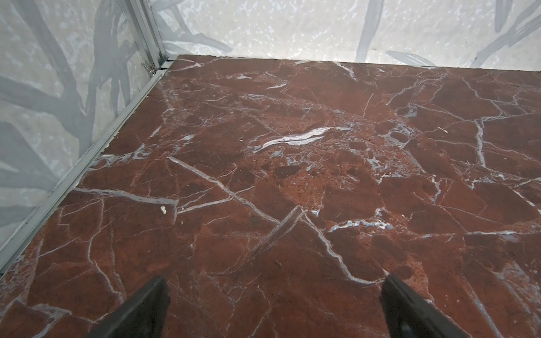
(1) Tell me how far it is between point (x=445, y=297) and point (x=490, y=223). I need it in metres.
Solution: 0.086
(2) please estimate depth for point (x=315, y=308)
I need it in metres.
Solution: 0.152
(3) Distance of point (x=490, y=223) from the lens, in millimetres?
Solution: 188
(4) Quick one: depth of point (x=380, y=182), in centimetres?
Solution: 21.6
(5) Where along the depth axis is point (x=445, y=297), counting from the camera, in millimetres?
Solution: 155
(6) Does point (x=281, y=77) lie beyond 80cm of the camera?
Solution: no
